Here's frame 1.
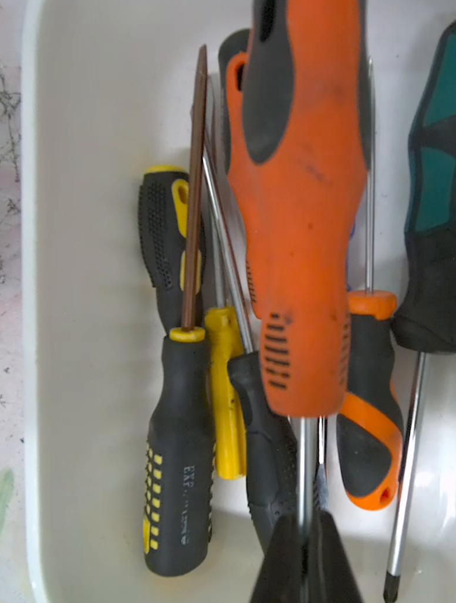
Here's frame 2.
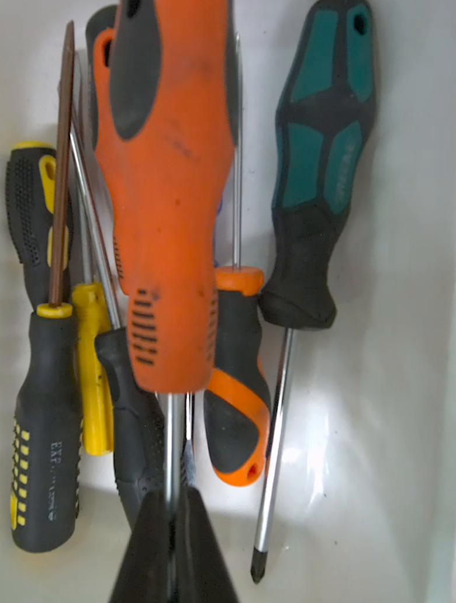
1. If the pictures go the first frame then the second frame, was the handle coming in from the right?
yes
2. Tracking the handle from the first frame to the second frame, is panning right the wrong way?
yes
